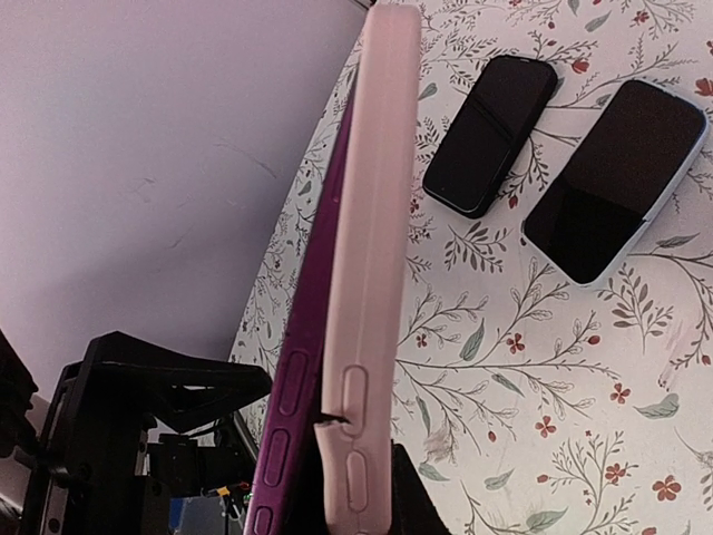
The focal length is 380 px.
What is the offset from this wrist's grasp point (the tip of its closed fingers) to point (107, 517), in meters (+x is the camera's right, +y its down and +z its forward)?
(-0.112, 0.059, 0.023)

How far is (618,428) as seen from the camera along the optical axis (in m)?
0.176

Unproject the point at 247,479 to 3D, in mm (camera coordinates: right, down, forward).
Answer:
(-158, 306, 470)

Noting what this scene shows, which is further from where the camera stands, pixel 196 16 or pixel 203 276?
pixel 203 276

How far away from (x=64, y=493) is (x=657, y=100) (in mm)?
384

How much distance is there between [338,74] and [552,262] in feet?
1.753

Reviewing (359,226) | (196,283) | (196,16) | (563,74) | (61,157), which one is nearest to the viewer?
(359,226)

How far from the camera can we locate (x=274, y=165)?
2.011ft

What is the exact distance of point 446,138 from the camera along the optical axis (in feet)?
1.063

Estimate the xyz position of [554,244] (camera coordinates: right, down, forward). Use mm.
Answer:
(129, -14, 228)

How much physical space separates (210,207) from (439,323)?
43.3cm

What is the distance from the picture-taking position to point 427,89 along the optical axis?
14.92 inches

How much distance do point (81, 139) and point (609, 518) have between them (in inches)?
27.39

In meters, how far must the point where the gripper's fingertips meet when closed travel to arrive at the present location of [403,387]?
0.230

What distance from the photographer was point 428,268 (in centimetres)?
32.6

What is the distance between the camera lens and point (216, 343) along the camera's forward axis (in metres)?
0.663

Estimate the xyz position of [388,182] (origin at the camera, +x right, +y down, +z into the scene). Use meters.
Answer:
(0.005, -0.014, 0.062)

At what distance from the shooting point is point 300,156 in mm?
631

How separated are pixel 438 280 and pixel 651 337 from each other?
0.177m

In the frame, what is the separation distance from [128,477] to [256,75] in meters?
0.571

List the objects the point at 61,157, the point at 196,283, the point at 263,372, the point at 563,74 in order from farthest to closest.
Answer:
the point at 196,283 → the point at 61,157 → the point at 563,74 → the point at 263,372

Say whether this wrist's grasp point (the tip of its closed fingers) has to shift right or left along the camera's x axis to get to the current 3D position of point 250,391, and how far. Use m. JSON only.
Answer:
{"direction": "left", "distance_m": 0.049}

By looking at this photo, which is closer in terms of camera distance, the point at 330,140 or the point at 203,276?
the point at 330,140

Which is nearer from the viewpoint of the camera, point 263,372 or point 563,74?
point 263,372

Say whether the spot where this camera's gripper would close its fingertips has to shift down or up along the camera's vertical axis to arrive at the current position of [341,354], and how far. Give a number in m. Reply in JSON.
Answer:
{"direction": "up", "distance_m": 0.038}

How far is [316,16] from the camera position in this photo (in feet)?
1.801

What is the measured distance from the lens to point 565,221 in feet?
0.740
